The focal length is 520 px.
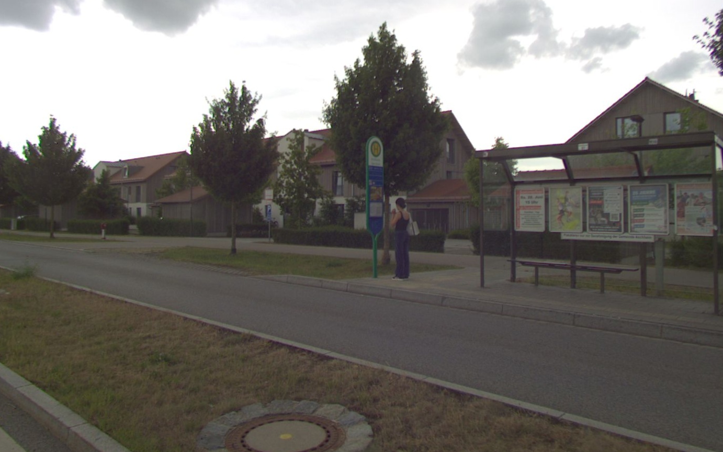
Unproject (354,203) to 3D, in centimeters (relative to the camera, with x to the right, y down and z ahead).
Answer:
(-55, -174, 4122)

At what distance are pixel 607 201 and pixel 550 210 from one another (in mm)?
1031

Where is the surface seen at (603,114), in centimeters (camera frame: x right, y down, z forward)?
(1588, -715, 3444)

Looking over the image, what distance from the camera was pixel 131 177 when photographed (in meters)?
72.5

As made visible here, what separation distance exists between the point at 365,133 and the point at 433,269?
4.09 metres

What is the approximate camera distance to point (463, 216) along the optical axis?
124ft

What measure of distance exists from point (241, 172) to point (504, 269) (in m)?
9.67

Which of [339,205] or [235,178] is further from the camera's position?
[339,205]

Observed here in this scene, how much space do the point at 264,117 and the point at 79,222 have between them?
32188 millimetres

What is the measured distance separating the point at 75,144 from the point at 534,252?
29.3 metres

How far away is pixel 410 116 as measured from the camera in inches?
544

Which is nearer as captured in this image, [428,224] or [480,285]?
[480,285]

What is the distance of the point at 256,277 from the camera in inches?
466

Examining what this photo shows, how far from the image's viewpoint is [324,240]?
24739 mm

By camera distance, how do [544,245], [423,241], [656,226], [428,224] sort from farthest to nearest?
[428,224] → [423,241] → [544,245] → [656,226]

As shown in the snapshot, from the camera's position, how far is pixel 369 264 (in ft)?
51.6

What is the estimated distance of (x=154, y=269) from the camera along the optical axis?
13226 mm

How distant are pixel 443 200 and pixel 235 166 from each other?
22277 millimetres

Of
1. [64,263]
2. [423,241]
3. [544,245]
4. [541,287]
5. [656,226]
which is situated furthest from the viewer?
[423,241]

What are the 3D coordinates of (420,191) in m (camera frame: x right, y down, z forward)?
(1.67, -0.95, 14.78)

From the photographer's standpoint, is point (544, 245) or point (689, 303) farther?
point (544, 245)

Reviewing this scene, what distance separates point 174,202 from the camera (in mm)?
35867

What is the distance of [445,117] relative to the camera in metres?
14.7
